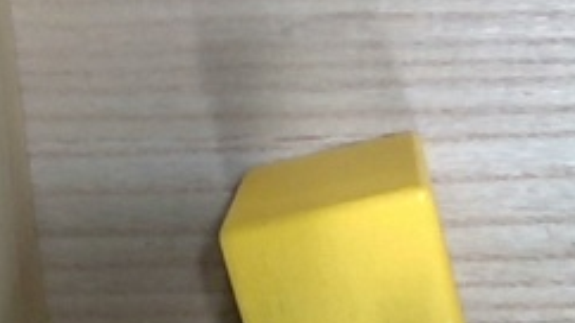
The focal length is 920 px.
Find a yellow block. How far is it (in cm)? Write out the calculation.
Position in the image: (336, 260)
Opposite edges: (238, 304), (448, 254)
Apparent size = sqrt((448 - 238)**2 + (304 - 254)**2) = 216 px
Physical size ~ 4.9 cm
Depth = focal length * physical size / apparent size = 920 * 4.9 / 216 = 20.9 cm
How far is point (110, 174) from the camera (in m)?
0.254
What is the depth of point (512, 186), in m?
0.249
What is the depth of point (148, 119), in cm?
25.1
